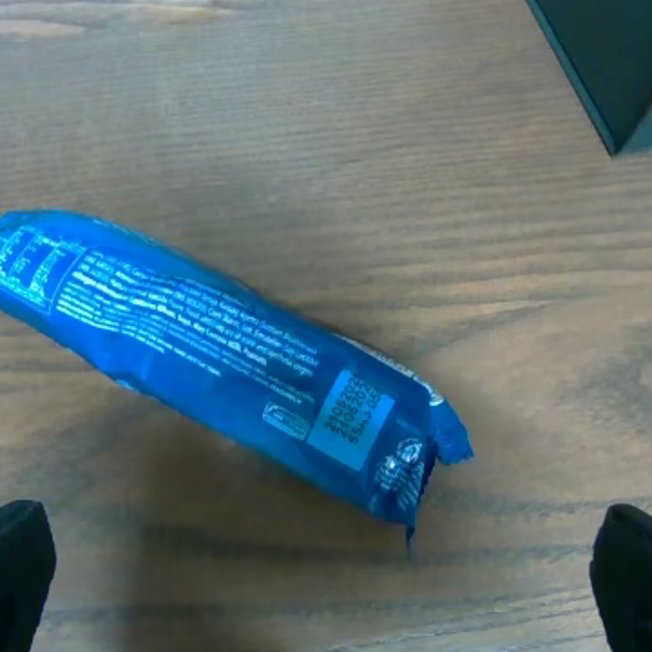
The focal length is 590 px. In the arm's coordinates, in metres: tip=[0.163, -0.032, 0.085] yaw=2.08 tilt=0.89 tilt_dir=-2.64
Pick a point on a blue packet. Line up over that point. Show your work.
Blue packet: pixel (165, 325)
Where the gripper would land: (312, 567)
Error right in the image ≈ -0.045 m
Error up in the image ≈ 0.065 m
Image right, in the arm's axes = (cos(yaw), sin(yaw)) = (cos(2.08), sin(2.08)) = (-0.487, 0.873)
Image up, in the arm's axes = (-sin(yaw), cos(yaw)) = (-0.873, -0.487)
Move = error right * image right + error up * image up = -0.045 * (-0.487, 0.873) + 0.065 * (-0.873, -0.487) = (-0.035, -0.071) m
Goal = tip + move = (0.163, -0.032) + (-0.035, -0.071) = (0.128, -0.103) m
Length of the move = sqrt((-0.035)^2 + (-0.071)^2) = 0.079 m
Already lined up (within 0.02 m)? 0.079 >= 0.02, so no
